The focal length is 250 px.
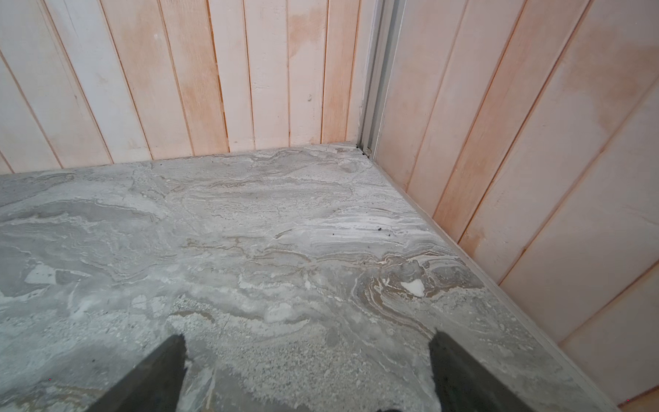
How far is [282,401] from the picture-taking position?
0.163 metres

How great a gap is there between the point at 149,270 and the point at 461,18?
17.82 inches

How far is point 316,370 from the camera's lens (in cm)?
18.0

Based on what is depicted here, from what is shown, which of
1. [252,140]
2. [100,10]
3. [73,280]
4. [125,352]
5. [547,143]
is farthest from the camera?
[252,140]

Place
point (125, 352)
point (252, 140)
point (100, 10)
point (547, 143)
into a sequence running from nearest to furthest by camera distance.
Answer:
point (125, 352) → point (547, 143) → point (100, 10) → point (252, 140)

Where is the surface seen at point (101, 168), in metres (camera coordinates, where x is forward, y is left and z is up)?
(0.356, 0.364, 0.056)

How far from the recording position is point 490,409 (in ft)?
0.230

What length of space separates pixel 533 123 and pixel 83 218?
1.681 ft

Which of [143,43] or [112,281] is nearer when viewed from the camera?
[112,281]

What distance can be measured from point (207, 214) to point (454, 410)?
11.60 inches

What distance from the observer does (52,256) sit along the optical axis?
0.225m

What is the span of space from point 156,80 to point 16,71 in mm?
176

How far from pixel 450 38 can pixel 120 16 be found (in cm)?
45.2

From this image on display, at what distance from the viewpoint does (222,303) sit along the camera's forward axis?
0.691 feet

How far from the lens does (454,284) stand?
25.5 centimetres

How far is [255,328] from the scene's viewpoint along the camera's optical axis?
0.650 feet

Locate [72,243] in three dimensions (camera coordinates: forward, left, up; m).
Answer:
(0.241, 0.283, -0.039)

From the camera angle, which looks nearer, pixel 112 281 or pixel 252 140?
pixel 112 281

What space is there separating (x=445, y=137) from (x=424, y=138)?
0.041 metres

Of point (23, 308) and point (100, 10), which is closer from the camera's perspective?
point (23, 308)

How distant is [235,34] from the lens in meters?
0.375

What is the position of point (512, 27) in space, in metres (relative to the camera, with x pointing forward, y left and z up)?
(0.280, -0.188, 0.174)

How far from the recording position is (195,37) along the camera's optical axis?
35.8 cm
